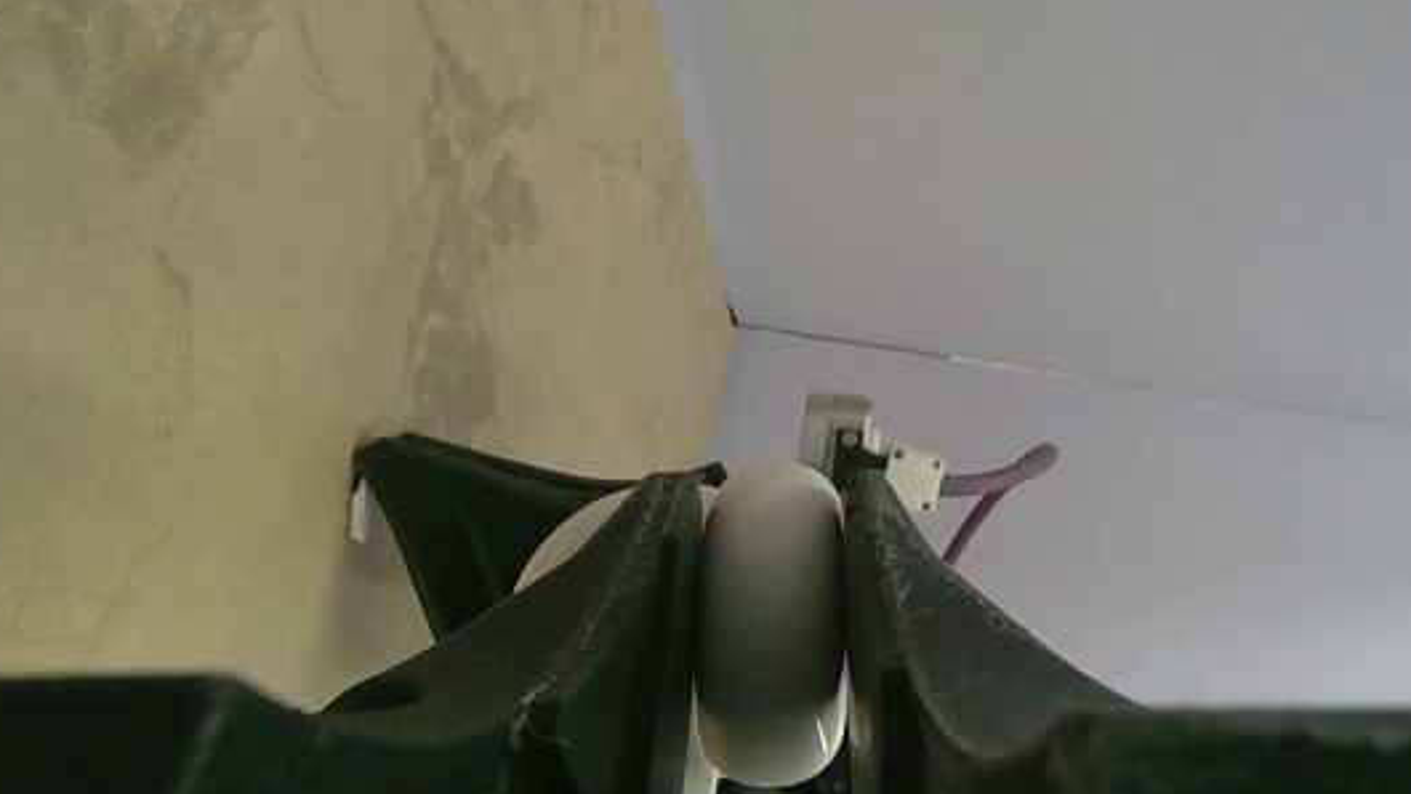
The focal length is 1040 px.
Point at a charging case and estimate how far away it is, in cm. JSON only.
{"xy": [773, 643], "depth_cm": 12.5}
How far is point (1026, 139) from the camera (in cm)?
71.4
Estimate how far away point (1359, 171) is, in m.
0.681
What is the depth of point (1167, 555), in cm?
94.9
